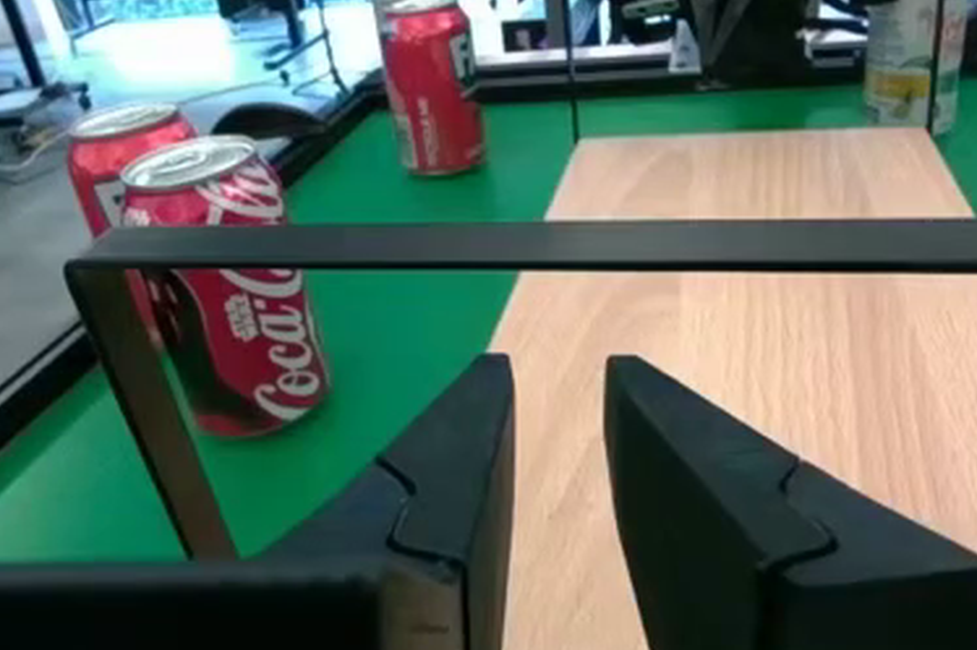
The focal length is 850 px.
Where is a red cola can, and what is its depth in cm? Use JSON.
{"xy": [432, 108], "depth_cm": 60.0}
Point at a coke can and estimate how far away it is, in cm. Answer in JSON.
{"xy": [124, 131], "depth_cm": 40.5}
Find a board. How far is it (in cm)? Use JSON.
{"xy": [892, 371], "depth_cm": 27.9}
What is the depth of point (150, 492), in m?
0.35
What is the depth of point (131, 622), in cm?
3.5
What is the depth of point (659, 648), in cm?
8.3
